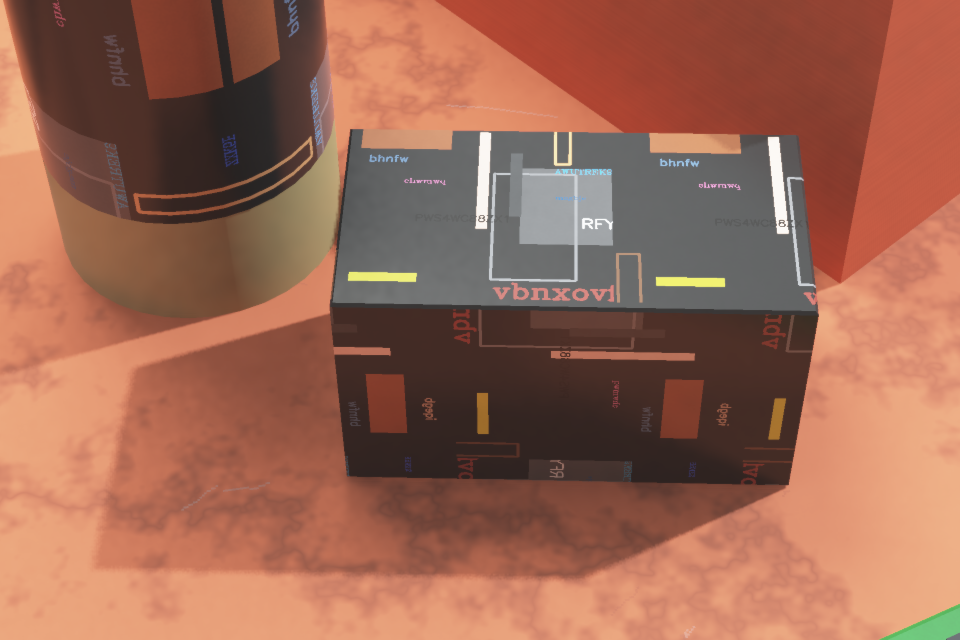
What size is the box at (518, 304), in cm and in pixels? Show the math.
Actual size: about 12.2 cm
Endpoints: (330, 301), (817, 310)
Size in the image = sqrt((817 - 330)^2 + (310 - 301)^2) = 487 px
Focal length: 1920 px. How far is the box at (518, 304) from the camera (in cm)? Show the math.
Depth = focal length * actual size / size in the image = 1920 * 12.2 / 487 = 48.1 cm
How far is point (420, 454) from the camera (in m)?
0.525
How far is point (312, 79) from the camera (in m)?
0.541
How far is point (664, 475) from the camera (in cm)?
52.8
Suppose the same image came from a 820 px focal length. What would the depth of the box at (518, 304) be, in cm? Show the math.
Depth = focal length * actual size / size in the image = 820 * 12.2 / 487 = 20.5 cm
